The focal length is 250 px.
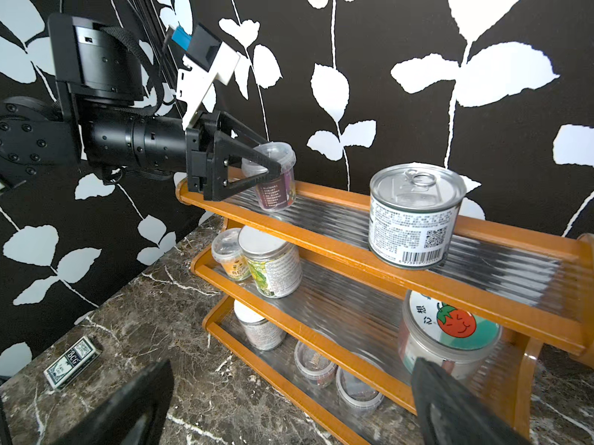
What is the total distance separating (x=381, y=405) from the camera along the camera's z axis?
1.317 feet

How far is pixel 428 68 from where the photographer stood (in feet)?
1.29

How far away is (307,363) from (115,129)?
1.275 feet

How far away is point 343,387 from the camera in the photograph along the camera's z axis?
360 mm

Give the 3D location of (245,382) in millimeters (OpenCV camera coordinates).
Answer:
(-97, 281, 458)

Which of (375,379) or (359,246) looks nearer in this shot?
(359,246)

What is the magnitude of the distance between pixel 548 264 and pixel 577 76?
25.4cm

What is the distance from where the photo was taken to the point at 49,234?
582 millimetres

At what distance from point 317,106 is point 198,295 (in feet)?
1.67

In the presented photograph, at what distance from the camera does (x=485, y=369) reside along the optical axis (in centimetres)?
28.6

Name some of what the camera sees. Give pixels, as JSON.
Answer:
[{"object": "small clear upright tub", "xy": [277, 192]}]

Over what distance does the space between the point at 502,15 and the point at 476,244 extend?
0.28 m

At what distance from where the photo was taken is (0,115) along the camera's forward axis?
0.20m

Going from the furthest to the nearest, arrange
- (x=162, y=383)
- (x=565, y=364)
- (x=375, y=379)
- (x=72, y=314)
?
(x=72, y=314), (x=565, y=364), (x=375, y=379), (x=162, y=383)

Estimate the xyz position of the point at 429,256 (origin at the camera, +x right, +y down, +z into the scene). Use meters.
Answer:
(0.114, 0.028, 0.219)

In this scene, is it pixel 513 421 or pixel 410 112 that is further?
pixel 410 112

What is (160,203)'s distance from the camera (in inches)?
31.11

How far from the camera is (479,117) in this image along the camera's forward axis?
391mm
